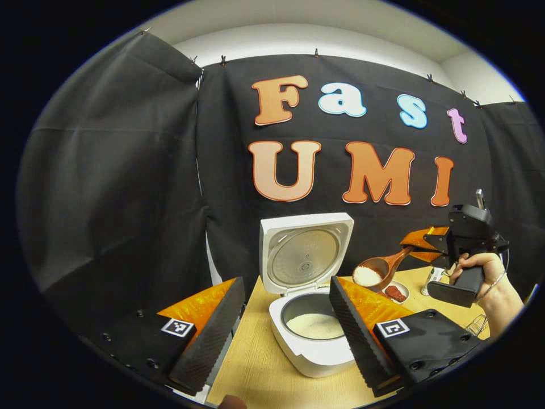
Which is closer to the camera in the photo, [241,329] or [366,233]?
[241,329]

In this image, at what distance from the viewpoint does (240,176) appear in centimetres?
89.7

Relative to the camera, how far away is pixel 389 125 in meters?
0.66

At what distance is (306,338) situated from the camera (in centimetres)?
27.5

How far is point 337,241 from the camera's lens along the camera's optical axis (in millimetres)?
425

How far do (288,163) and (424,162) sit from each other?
0.70 m

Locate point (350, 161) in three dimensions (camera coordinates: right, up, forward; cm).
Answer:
(34.4, 21.9, 73.3)

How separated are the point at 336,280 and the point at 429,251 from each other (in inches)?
8.74

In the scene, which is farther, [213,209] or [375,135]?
[213,209]

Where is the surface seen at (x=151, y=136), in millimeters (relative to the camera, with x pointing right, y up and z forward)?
(-487, 305, 558)

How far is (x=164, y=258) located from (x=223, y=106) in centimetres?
88.1

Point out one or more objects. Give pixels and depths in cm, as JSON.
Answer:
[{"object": "open rice cooker", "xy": [314, 335], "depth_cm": 35.7}]

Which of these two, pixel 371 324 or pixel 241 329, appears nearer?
pixel 371 324

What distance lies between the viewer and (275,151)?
2.637 feet

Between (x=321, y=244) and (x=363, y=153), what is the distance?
55.7cm

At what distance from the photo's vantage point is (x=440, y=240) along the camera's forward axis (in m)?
0.17

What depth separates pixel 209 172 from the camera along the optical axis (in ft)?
2.92

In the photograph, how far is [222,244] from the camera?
0.97 m
